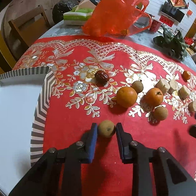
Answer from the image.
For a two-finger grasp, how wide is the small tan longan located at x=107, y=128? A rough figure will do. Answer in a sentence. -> I'd say 22 mm.
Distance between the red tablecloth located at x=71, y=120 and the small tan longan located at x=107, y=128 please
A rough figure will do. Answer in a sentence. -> I'd say 62 mm.
